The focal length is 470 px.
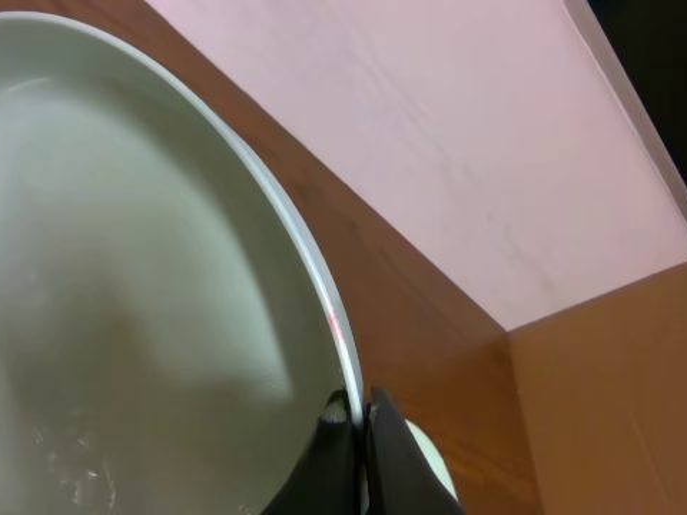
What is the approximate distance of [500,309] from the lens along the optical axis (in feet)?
2.898

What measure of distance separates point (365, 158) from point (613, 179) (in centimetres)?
36.3

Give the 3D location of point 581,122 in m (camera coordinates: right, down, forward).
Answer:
(0.321, -0.182, 0.618)

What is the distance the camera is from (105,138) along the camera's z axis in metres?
0.119

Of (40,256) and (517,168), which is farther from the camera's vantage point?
(517,168)

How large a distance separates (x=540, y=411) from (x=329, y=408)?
79.8 cm

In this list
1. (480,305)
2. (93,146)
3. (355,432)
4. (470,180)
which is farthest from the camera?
(480,305)

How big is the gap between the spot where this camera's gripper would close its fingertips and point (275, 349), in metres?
0.029

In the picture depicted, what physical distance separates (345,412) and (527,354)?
854 mm

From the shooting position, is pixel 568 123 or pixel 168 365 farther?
pixel 568 123

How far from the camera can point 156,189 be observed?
118mm

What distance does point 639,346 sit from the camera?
72.1 centimetres

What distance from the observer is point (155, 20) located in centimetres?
55.0

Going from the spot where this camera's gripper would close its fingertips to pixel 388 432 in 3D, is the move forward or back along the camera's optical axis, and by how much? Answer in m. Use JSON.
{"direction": "back", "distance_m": 0.022}

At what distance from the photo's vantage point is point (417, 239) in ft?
2.583

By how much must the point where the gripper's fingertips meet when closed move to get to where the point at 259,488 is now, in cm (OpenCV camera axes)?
(-2.3, 2.7, 2.8)

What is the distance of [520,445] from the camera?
0.730 metres

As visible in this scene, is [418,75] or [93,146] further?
[418,75]

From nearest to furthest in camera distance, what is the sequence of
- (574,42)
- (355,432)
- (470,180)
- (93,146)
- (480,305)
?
(355,432), (93,146), (574,42), (470,180), (480,305)

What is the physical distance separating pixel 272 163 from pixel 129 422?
1.599 feet

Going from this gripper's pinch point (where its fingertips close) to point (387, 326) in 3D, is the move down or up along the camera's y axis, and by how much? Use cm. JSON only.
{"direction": "down", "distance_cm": 5.7}

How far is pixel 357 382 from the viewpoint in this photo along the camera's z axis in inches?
3.36

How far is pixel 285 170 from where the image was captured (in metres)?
0.607

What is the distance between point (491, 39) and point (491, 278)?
416 mm

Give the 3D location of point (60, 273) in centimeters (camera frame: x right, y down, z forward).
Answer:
(-8.3, 0.5, 13.6)

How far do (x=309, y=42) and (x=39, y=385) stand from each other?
530 millimetres

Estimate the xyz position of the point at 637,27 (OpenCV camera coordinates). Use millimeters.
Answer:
(368, -287, 571)
